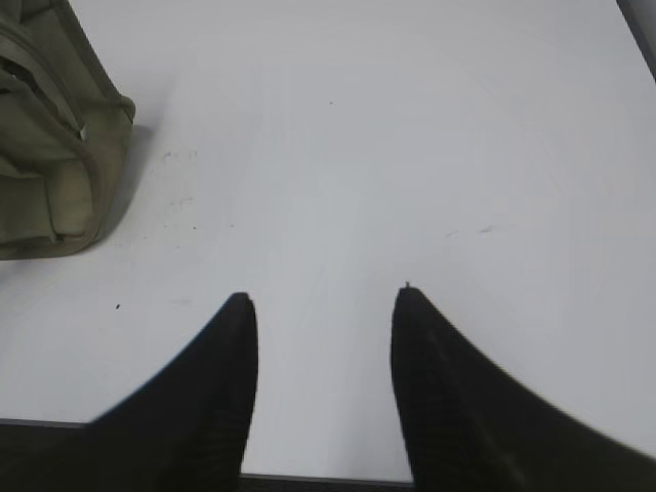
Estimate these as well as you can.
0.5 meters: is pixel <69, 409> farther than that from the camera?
No
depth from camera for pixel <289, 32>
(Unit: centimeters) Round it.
Pixel <289, 32> sits about 56 centimeters away.
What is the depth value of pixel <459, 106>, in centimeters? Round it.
Somewhere near 48 centimeters.
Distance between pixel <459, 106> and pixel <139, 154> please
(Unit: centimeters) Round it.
Straight line: 30 centimeters.
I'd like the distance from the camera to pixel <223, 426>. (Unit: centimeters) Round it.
Its depth is about 9 centimeters.
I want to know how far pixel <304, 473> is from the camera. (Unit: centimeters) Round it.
Maybe 30 centimeters.
